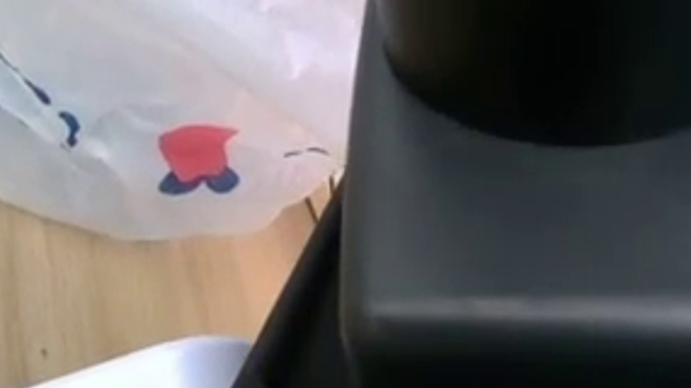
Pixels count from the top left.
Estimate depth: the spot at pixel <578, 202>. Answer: 6.0 cm.
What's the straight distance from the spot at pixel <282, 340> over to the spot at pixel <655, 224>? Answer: 4.4 cm.
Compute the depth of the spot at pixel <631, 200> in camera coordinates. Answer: 5.9 cm.
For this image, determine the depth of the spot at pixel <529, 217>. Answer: 5.9 cm.
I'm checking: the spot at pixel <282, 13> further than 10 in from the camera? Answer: No.
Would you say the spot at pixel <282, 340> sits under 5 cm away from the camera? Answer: No.
